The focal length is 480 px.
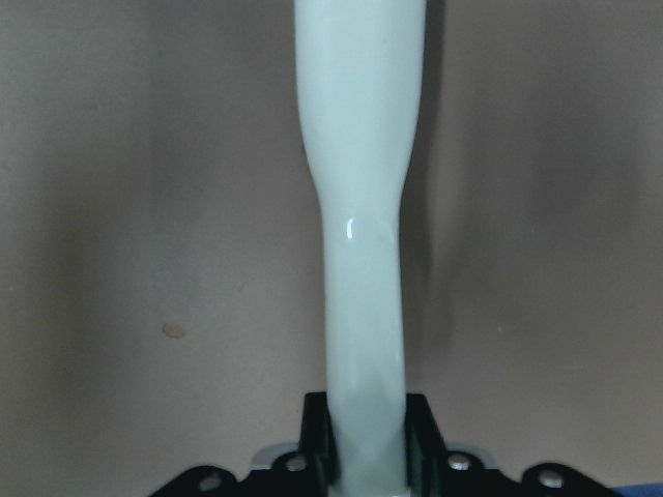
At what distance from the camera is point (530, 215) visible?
0.714ft

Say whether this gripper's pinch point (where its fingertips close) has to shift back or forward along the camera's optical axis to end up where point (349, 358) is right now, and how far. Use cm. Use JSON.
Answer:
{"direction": "back", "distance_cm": 2.0}

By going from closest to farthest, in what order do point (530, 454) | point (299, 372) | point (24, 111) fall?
point (24, 111), point (299, 372), point (530, 454)

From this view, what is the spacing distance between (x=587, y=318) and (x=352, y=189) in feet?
0.512

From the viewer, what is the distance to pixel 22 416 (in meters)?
0.221

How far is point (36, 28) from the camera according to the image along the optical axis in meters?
0.183

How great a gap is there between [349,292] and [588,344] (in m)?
0.157

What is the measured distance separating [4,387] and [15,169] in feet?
0.328

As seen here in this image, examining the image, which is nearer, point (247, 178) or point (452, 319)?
point (247, 178)

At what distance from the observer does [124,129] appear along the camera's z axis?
0.194 m

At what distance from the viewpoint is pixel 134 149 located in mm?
197

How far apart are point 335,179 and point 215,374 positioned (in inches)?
4.88

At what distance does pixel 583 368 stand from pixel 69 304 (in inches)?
9.62

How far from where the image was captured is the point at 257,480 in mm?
112

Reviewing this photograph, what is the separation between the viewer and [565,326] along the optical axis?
0.764ft

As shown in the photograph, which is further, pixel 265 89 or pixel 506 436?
pixel 506 436

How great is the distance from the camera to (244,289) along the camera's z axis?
21.5 cm

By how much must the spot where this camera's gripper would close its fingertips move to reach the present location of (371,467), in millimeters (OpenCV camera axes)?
(-2, 5, -22)

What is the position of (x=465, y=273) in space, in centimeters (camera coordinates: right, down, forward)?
(6.1, 1.1, 22.2)

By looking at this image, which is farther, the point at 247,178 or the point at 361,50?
the point at 247,178

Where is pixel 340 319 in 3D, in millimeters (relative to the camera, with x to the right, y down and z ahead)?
(2, 20, 143)

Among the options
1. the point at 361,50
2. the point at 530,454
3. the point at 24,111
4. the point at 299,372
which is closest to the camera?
the point at 361,50

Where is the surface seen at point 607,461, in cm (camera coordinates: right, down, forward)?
(14.5, 11.2, 25.4)

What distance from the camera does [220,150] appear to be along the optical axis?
200 mm

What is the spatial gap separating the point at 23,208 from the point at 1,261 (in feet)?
0.084

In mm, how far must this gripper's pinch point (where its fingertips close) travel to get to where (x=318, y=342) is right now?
68

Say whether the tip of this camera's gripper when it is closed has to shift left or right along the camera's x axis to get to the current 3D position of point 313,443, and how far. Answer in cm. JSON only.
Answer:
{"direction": "left", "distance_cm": 1.8}
